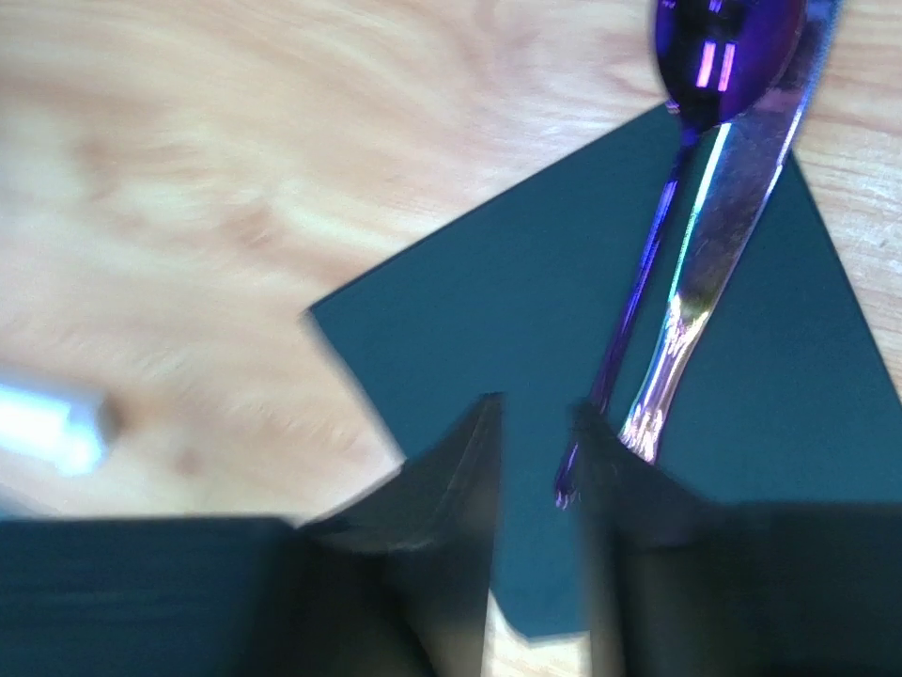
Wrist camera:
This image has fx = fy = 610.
Query: How should I move, left or right, to get my gripper in line with the spoon at (723, 49)?
Result: Right
Query: How should I move, left or right, to get my gripper in line with the knife at (717, 255)?
Result: Right
Query: How far must you still advance to be level with the knife at (717, 255)?
Result: 6.1 centimeters
Query: Would the hand remain short of the spoon at (723, 49) following a 3 centimeters forward move along its axis?
Result: Yes
